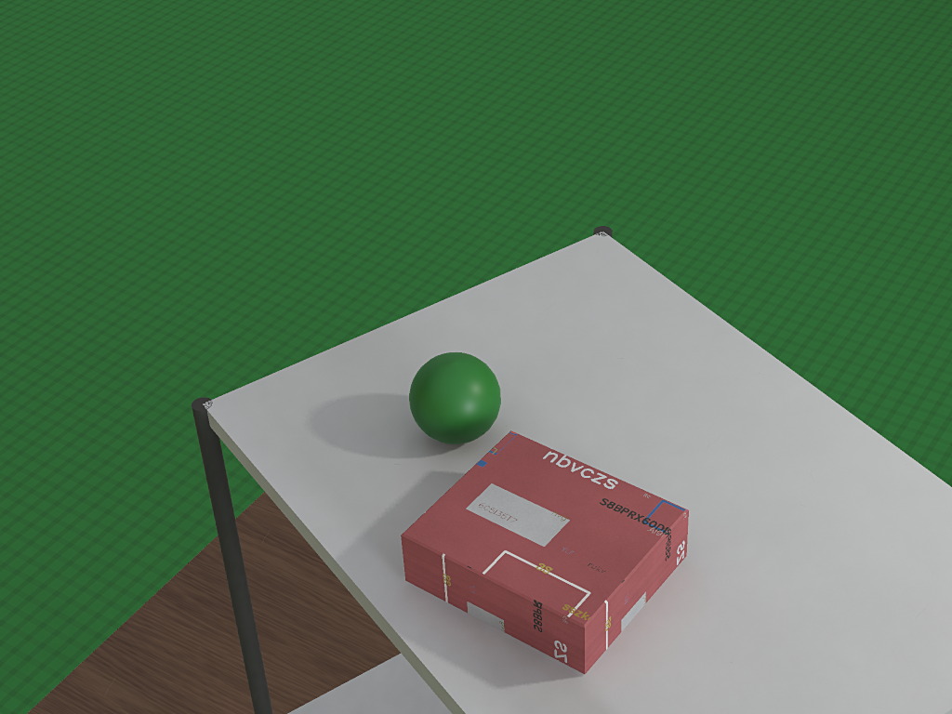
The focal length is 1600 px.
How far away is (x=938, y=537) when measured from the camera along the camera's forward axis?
64.2 centimetres

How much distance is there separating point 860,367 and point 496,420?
6.661 feet

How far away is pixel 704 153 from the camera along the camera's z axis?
10.443 ft

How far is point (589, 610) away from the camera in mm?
584

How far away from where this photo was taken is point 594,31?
3611mm

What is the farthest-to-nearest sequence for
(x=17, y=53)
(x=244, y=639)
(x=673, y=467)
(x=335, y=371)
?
(x=17, y=53)
(x=244, y=639)
(x=335, y=371)
(x=673, y=467)

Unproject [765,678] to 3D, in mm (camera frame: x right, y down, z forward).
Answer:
(107, 118, 590)

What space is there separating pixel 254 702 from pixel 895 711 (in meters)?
0.391

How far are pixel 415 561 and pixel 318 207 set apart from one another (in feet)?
8.244

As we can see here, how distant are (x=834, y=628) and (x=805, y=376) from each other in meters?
2.064

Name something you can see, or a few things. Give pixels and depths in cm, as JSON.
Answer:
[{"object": "box", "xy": [546, 548], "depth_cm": 60.9}]

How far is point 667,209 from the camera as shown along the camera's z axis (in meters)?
3.033

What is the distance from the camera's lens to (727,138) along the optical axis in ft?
10.574

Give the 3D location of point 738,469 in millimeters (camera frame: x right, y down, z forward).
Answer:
(111, 47, 679)

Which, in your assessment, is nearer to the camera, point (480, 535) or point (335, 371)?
point (480, 535)

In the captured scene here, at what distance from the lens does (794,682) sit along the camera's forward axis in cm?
58.8

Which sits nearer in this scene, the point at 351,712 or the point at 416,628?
the point at 416,628

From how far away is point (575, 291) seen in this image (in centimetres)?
78.3
